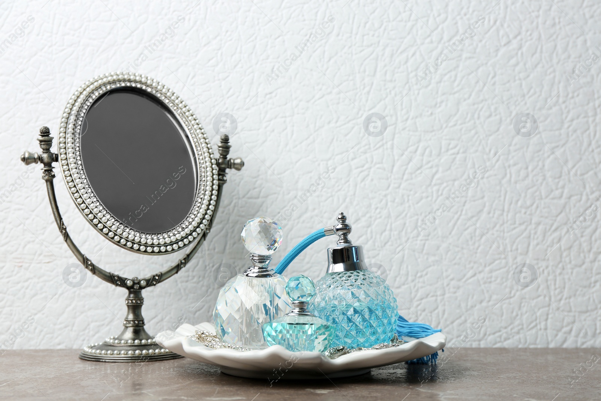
- Judging by the image, how wide do you think the chrome atomizer cap near 344,249 is? Answer in centimeters.
- 2.8cm
- I'm curious how long the mirror stand near 135,285 is. Answer in centimeters.
- 21.7cm
- Depth reading at the chrome atomizer cap near 344,249? Answer in centimeters.
- 60.2cm
- Is the white ceramic tray near 293,360 or the chrome atomizer cap near 344,249 the larger object?
- the white ceramic tray
- Of the mirror stand near 135,285 and the white ceramic tray near 293,360, which has the smaller depth?
- the white ceramic tray
- The chrome atomizer cap near 344,249 to the white ceramic tray near 293,360, how far? Answer in centimeters.
- 11.0cm
